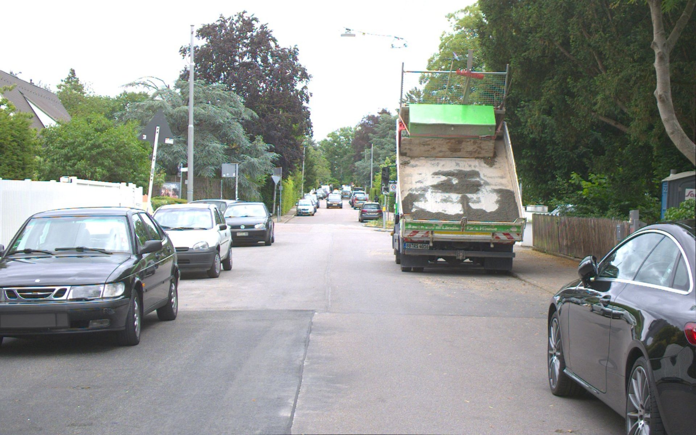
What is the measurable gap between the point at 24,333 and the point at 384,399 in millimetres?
4202

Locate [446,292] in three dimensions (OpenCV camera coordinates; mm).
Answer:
(1659, 1302, 20478)

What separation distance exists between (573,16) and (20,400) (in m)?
17.8

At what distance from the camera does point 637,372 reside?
23.4 ft

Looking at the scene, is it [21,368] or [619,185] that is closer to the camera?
[21,368]

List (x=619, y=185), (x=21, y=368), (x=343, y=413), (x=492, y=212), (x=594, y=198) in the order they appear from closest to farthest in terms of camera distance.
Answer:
(x=343, y=413) < (x=21, y=368) < (x=492, y=212) < (x=619, y=185) < (x=594, y=198)

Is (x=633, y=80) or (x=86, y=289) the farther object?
(x=633, y=80)

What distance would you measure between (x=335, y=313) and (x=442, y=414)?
293 inches

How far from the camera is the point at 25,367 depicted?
11578 millimetres

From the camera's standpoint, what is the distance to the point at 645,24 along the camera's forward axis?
27.4m

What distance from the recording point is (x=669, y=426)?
6.62 m

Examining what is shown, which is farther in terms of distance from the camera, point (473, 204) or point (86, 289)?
point (473, 204)

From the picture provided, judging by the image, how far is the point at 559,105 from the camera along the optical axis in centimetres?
3242

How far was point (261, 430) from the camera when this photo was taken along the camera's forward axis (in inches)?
327

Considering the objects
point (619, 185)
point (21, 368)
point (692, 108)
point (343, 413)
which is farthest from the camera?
point (619, 185)

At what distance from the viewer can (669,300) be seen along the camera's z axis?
7.20 m

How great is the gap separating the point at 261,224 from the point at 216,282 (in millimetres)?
16884

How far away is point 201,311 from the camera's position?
55.8 ft

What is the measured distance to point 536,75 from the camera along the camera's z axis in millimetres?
28594

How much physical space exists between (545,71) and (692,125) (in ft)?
20.3

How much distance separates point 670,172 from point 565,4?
14.0 ft

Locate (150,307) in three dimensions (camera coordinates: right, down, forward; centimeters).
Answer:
(-207, 100, 1321)

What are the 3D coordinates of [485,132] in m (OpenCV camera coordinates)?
(3.02, -1.75, 26.89)
